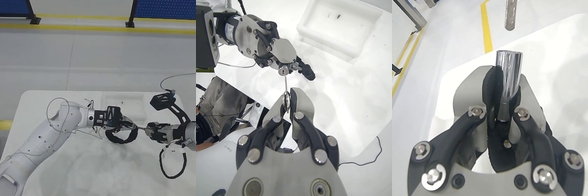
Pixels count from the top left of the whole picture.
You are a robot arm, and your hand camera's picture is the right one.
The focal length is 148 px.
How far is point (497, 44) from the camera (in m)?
1.72
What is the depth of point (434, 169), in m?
0.06
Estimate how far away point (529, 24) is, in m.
1.70
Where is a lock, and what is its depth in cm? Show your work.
Pixel: (508, 70)
Opposite edges: (503, 121), (509, 51)
Apparent size = sqrt((509 - 503)^2 + (121 - 51)^2) = 70 px
True size ≈ 5.4 cm
Depth = focal length * true size / apparent size = 148 * 5.4 / 70 = 11.4 cm
